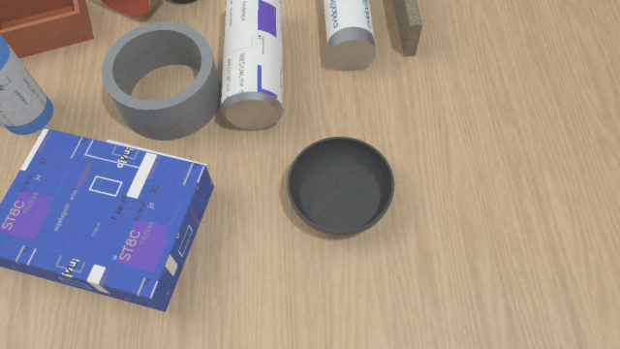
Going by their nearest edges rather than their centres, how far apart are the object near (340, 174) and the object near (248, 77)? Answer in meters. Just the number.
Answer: 0.04
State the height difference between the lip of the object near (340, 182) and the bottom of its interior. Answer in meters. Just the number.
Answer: 0.02
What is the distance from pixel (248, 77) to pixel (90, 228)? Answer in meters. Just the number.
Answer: 0.17
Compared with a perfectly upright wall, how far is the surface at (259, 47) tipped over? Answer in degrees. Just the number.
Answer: 72
